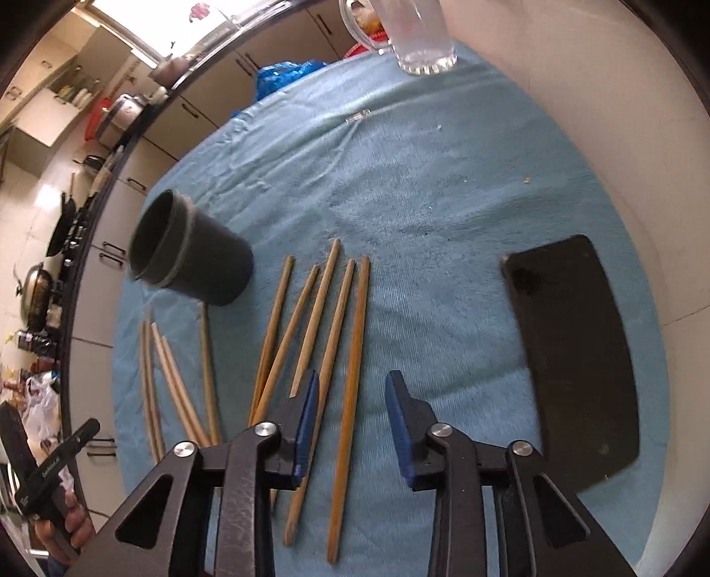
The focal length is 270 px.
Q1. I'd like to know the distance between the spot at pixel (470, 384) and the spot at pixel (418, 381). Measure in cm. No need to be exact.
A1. I get 3 cm.

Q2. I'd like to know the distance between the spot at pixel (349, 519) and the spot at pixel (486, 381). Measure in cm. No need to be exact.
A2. I get 14 cm.

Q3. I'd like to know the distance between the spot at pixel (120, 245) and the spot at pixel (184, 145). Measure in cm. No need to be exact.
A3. I get 73 cm.

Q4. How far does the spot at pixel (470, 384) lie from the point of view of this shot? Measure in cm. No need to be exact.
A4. I'd say 15 cm.

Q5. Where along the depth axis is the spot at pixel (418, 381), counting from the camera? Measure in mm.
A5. It's roughly 165 mm from the lens.

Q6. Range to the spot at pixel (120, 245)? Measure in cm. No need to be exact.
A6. Maybe 87 cm.

